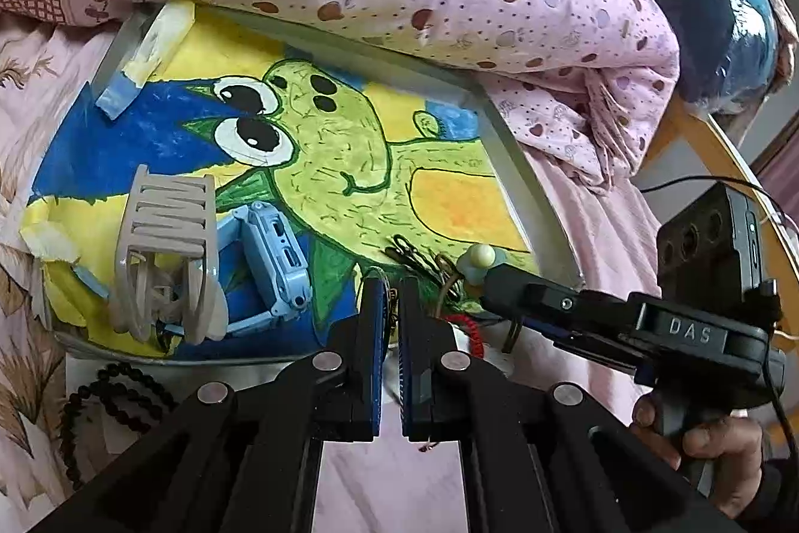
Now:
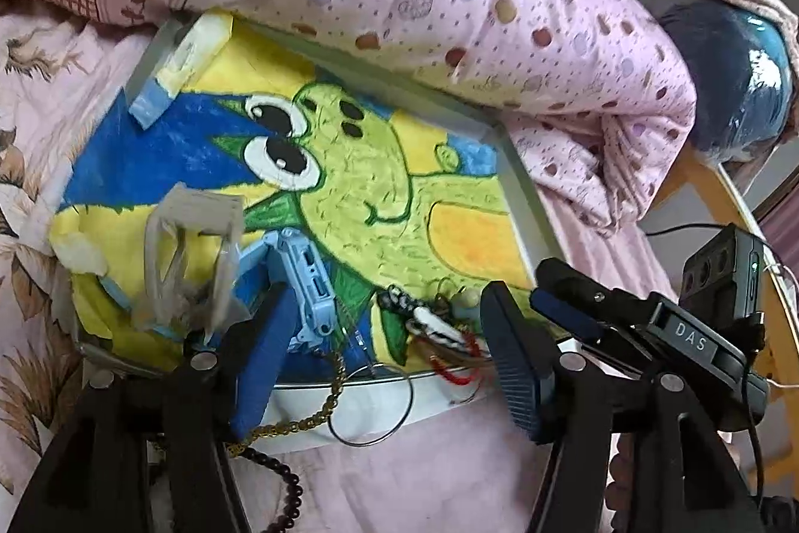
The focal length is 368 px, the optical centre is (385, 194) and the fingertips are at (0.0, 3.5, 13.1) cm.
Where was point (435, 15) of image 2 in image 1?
out of view
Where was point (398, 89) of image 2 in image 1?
[369, 59]
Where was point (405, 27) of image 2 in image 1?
out of view
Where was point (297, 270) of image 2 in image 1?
[267, 241]
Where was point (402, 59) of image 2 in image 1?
[367, 26]
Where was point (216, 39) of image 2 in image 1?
[180, 26]
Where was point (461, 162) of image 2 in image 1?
[441, 128]
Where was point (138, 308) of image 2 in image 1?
[113, 296]
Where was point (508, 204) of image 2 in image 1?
[494, 167]
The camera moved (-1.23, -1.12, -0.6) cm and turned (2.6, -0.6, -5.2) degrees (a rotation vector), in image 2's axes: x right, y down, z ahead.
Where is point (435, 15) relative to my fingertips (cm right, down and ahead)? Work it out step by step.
Match in image 1: out of view, so can't triangulate
Depth by eye ≈ 22.7 cm
Right of the camera ≈ 3.4 cm
Down from the camera ≈ -12.1 cm
From the fingertips = (right, down, depth) − fingertips = (3.4, -12.1, 22.7) − (0.0, 3.5, 13.1) = (3.4, -15.6, 9.6) cm
Between the fingers? no
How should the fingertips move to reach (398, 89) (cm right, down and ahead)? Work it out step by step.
Match in image 1: (369, 59)
Lens distortion: small
Corrected for the turn = (369, 59) rotated by (-2.6, 0.6, 5.2) degrees = (384, 77)
Parallax in x = 384 − 398 = -14 px
Pixels from centre = 384 − 385 = -1 px
Depth = (focal length × move right − pixels from centre × move ahead) / parallax = (368 × (-1.23) − (-1) × (-0.6)) / (-14) = (-452.64 − 0.6) / (-14) = -453.24 / (-14) = 32.4 cm
Right of the camera ≈ 1.2 cm
Down from the camera ≈ -9.5 cm
From the fingertips = (right, down, depth) − fingertips = (1.2, -9.5, 32.4) − (0.0, 3.5, 13.1) = (1.2, -13.0, 19.3) cm
Between the fingers? no
